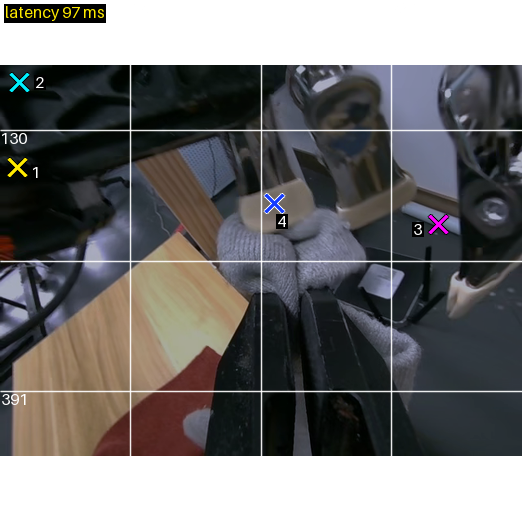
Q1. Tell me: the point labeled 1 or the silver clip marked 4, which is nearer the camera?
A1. The point labeled 1

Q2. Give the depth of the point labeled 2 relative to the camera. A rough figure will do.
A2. ~66 millimeters

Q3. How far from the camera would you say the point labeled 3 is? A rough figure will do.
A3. ~1037 millimeters

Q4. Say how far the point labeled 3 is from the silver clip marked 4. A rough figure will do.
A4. ~1111 millimeters

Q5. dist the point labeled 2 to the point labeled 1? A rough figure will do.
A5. ~18 millimeters

